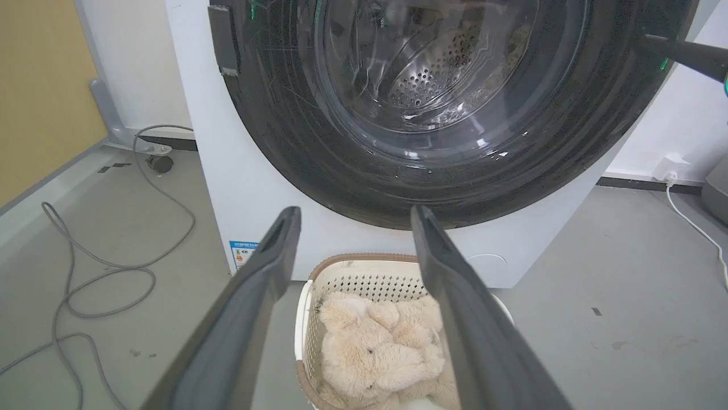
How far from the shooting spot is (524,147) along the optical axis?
0.38 m

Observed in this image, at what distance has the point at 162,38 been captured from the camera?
75.7 cm

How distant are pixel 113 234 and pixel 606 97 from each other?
985 mm

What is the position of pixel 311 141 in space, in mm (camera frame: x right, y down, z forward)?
(-64, -75, 353)

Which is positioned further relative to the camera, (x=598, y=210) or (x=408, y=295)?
(x=598, y=210)

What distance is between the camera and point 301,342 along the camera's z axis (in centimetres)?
35.8

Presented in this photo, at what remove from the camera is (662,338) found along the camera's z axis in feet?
1.95

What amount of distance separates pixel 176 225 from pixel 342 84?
23.88 inches

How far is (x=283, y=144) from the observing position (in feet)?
1.13

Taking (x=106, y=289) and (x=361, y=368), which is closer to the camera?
(x=361, y=368)

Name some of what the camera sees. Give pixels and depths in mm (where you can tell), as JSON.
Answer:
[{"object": "bulging glass window", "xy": [421, 74]}, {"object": "washing machine door", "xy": [273, 136], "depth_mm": 338}, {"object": "white washing machine", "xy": [239, 188], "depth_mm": 422}]

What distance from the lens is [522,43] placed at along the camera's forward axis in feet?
1.14

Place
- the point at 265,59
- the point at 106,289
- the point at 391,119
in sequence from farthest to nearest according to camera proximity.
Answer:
the point at 106,289, the point at 391,119, the point at 265,59

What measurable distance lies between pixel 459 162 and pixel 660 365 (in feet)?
2.13

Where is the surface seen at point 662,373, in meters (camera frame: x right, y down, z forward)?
(0.626, 0.359, 0.531)

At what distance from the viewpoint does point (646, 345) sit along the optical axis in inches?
22.84

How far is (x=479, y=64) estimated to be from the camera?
371mm

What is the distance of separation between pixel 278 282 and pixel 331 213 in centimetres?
37.5
